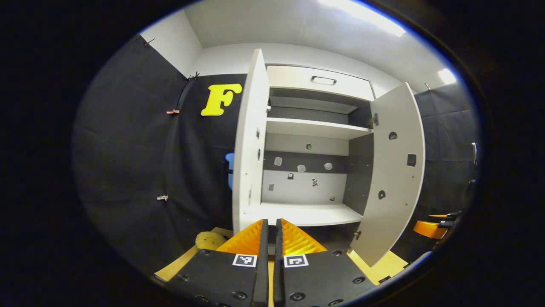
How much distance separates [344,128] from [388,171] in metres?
0.280

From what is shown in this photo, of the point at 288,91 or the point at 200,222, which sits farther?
the point at 200,222

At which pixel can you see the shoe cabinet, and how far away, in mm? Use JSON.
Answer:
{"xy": [316, 80], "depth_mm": 499}

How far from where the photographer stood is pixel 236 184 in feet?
0.784

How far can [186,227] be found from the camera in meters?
0.830

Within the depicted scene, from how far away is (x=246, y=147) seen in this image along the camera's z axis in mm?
265

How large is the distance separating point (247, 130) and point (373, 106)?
56.4 cm

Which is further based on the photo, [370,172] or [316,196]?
[316,196]

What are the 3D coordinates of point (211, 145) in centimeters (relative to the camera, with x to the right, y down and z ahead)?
(-42.3, -7.6, 87.5)

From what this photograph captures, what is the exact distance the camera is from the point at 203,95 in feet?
2.915

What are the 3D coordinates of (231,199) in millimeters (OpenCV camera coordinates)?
(-283, 351, 874)

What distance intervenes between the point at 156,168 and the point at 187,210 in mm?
442

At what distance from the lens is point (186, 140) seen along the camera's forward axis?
2.770 ft

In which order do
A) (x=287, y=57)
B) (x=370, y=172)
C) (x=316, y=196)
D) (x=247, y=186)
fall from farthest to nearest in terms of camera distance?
(x=287, y=57) > (x=316, y=196) > (x=370, y=172) > (x=247, y=186)

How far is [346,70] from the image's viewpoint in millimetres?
917

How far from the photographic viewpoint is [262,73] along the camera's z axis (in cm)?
33.6

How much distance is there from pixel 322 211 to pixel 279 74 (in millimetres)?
796

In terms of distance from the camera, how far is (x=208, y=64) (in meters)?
0.958
